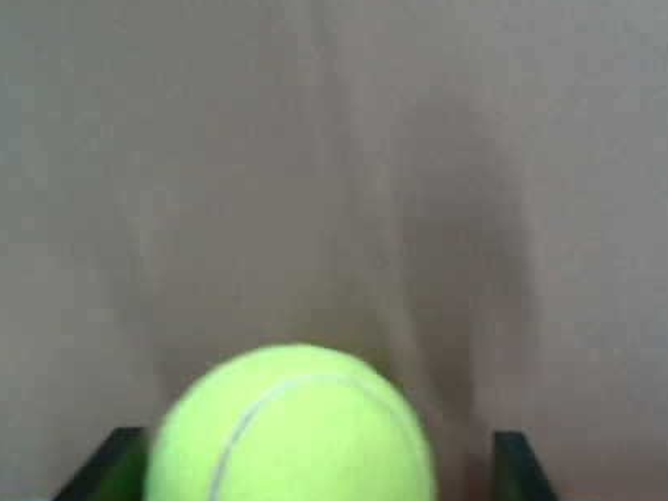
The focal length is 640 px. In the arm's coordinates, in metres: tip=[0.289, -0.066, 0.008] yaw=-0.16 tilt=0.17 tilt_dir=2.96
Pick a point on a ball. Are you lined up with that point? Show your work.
Ball: pixel (288, 475)
Going straight down, the gripper lands at: (325, 450)
Gap right in the picture ≈ 0.002 m
Gap up in the picture ≈ 0.013 m (measured in the arm's xy plane; from this camera angle, the point appears below the landing spot)
Picture right, in the arm's axes = (cos(yaw), sin(yaw)) = (cos(-0.16), sin(-0.16)) = (0.987, -0.159)
Picture up, in the arm's axes = (-sin(yaw), cos(yaw)) = (0.159, 0.987)
Move = gap right · picture right + gap up · picture up = 0.002 · (0.987, -0.159) + 0.013 · (0.159, 0.987) = (0.004, 0.013) m
Goal = tip + move = (0.289, -0.066) + (0.004, 0.013) = (0.293, -0.053) m
Distance to move = √(0.004² + 0.013²) = 0.014 m
Lined up (within 0.02 m)? 0.014 < 0.02, so yes
